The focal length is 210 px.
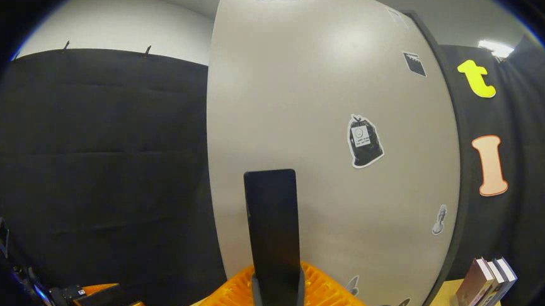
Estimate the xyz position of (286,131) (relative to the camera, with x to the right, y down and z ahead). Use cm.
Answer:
(1.0, -1.9, 15.2)

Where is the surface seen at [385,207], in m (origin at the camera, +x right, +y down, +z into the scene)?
(0.093, 0.049, 0.142)

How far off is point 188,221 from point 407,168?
0.995m

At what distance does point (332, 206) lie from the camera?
0.478 ft

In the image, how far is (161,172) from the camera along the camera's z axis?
0.829 m

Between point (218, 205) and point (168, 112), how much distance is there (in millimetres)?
914

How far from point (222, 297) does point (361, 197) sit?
128mm

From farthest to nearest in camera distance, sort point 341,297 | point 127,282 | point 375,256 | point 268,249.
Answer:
point 127,282 > point 375,256 > point 268,249 > point 341,297

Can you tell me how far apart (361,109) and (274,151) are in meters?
0.081

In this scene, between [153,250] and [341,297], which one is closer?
[341,297]

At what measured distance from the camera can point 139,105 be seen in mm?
762

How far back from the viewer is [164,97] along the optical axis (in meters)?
0.859

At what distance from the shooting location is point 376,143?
5.75 inches

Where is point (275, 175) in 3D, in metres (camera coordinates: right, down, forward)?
(0.001, 0.015, 0.116)

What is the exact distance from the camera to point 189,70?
968 mm

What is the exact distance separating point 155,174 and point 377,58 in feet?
3.040

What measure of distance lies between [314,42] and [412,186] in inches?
6.73

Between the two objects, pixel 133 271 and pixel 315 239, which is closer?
pixel 315 239

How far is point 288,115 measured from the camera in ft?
0.504

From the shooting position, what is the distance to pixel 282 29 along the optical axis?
16.9cm

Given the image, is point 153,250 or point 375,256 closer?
point 375,256

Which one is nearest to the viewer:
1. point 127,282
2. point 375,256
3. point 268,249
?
point 268,249

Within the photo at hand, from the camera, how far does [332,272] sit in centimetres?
14.0
